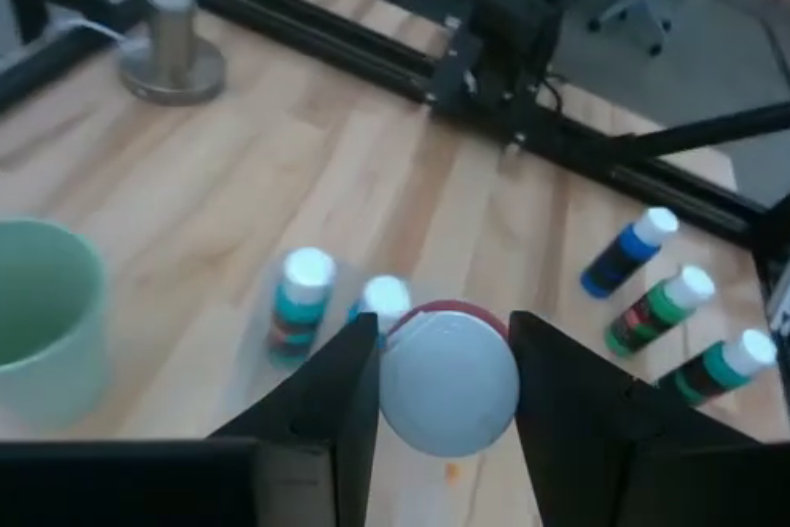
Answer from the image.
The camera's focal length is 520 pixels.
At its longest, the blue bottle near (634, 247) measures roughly 102mm.
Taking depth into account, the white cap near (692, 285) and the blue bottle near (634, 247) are 61mm apart.
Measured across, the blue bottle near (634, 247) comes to 32mm.
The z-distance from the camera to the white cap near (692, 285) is 381mm.
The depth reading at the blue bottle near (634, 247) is 432mm.
